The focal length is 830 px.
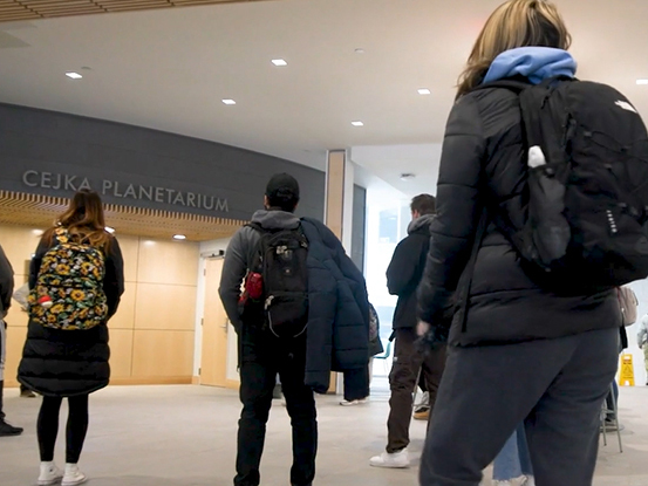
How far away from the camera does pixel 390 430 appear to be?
4.56 meters

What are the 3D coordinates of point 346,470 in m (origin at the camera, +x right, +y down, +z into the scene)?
(0.12, 1.23, 4.49)

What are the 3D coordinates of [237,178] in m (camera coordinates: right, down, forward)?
(-1.19, -0.89, 11.39)

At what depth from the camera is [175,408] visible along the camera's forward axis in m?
8.23

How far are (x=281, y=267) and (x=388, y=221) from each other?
1300cm

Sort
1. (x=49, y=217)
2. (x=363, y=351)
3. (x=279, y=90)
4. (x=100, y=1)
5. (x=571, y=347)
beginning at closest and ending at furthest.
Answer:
(x=571, y=347), (x=363, y=351), (x=100, y=1), (x=279, y=90), (x=49, y=217)

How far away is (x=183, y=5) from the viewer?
537cm

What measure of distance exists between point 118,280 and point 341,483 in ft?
4.83

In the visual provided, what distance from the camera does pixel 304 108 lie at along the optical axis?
31.0 ft

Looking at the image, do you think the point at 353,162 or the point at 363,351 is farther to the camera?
the point at 353,162

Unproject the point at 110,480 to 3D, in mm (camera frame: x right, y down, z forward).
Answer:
(-1032, 1151, 3981)

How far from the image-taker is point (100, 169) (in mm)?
10085

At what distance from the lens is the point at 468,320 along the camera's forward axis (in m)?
1.69

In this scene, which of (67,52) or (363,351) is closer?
(363,351)

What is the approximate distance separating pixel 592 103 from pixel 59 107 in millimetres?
8870

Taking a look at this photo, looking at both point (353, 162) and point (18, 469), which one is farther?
point (353, 162)

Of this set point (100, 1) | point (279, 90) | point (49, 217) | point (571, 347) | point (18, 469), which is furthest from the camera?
point (49, 217)

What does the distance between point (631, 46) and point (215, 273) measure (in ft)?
22.5

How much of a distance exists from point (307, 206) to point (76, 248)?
864cm

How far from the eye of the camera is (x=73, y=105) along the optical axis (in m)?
9.57

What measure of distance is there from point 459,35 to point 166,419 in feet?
13.5

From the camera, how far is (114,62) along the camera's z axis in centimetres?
798

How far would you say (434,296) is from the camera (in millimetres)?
1811
